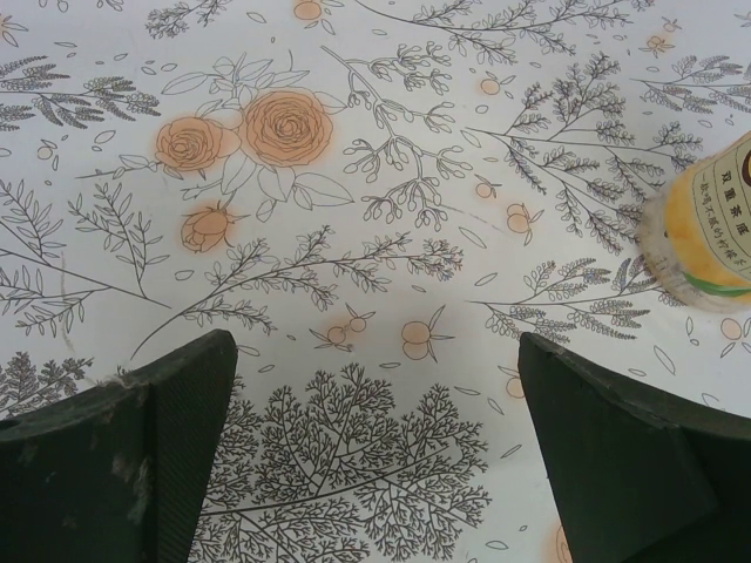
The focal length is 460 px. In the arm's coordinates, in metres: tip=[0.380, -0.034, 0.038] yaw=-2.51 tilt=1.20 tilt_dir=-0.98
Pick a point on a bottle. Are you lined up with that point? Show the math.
Bottle: pixel (695, 231)
Spot straight below the gripper: (368, 355)
Gap right in the image ~ 0.119 m
Gap up in the image ~ 0.043 m
Image right, in the arm's axes = (cos(yaw), sin(yaw)) = (cos(-2.51), sin(-2.51)) = (-0.807, -0.590)
Image up, in the arm's axes = (-sin(yaw), cos(yaw)) = (0.590, -0.807)
Move = gap right * image right + gap up * image up = 0.119 * (-0.807, -0.590) + 0.043 * (0.590, -0.807) = (-0.071, -0.105) m
Goal = tip + move = (0.380, -0.034) + (-0.071, -0.105) = (0.309, -0.139) m
Distance to move = sqrt((-0.071)**2 + (-0.105)**2) = 0.127 m
Lined up (within 0.02 m)? 0.127 >= 0.02, so no
